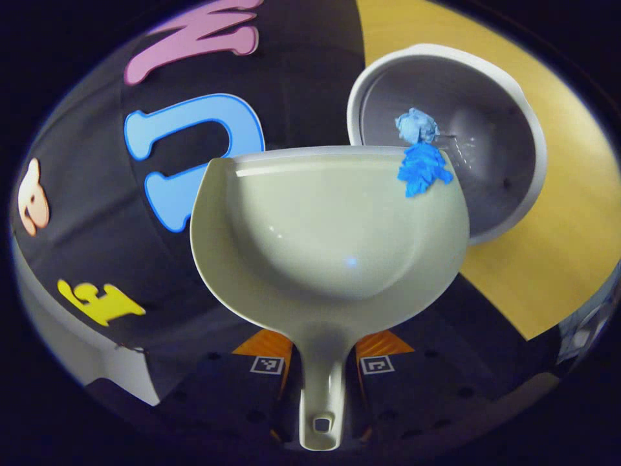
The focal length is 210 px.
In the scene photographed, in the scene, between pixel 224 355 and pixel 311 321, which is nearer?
pixel 224 355

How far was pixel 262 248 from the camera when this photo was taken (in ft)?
0.476

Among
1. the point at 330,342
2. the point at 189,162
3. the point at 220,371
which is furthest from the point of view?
the point at 189,162

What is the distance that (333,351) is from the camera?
3.72 inches

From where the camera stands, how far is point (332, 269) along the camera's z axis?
14.0 centimetres

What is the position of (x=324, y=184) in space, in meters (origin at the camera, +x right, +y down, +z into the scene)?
(0.010, -0.038, 0.142)

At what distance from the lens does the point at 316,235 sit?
14.3cm

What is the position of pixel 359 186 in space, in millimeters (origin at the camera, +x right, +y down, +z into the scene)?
(34, -37, 140)

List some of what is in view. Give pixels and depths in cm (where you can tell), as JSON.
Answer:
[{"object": "paler blue crumpled wad", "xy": [416, 125]}, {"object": "round grey plastic garbage bin", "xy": [508, 116]}, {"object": "bright blue crumpled paper scrap", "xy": [424, 169]}, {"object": "pale cream plastic dustpan", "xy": [327, 226], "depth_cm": 14.3}]

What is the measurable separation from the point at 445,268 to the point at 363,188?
0.082m

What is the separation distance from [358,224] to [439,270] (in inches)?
2.57

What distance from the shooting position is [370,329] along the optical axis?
0.100 meters

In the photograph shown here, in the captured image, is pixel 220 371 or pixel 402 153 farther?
pixel 402 153

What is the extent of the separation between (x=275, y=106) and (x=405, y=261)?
14.95 inches

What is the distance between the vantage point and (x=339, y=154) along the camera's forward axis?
5.40 inches

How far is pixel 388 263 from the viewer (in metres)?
0.134

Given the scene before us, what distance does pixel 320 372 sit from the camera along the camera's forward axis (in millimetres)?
87

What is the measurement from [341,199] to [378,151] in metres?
0.049
